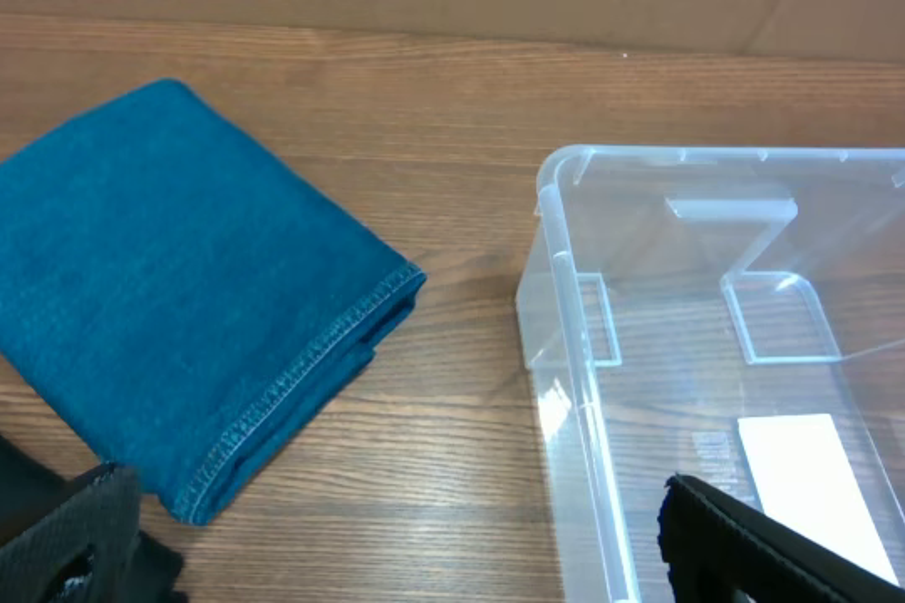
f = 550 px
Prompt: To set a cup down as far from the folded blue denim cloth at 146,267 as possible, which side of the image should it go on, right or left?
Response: Right.

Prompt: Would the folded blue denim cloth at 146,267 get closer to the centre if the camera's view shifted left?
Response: Yes.

